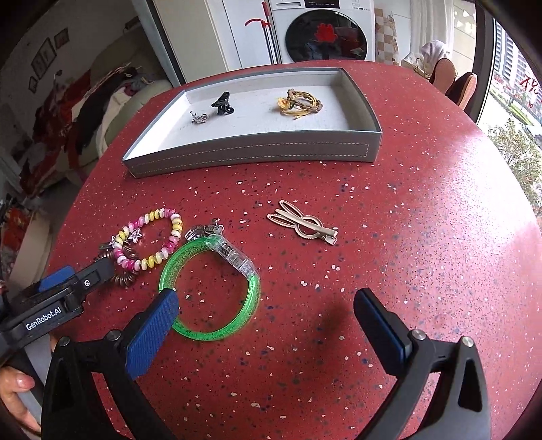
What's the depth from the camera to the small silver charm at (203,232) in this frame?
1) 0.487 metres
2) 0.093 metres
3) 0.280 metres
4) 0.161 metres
4) 0.161 metres
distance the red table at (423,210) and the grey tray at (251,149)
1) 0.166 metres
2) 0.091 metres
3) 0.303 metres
1) 0.166 metres
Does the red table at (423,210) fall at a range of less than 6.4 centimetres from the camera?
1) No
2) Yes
1) No
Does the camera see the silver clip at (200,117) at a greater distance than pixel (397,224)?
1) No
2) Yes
2) Yes
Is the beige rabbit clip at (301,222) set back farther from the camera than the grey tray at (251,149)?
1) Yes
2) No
2) No
